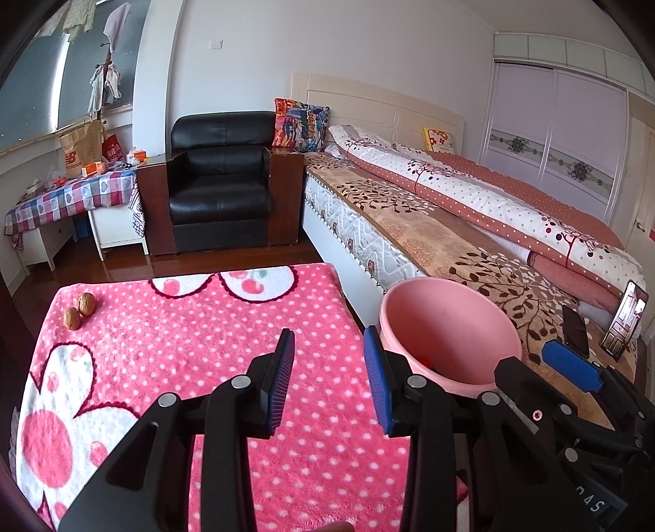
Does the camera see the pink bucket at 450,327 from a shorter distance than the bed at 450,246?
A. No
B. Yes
B
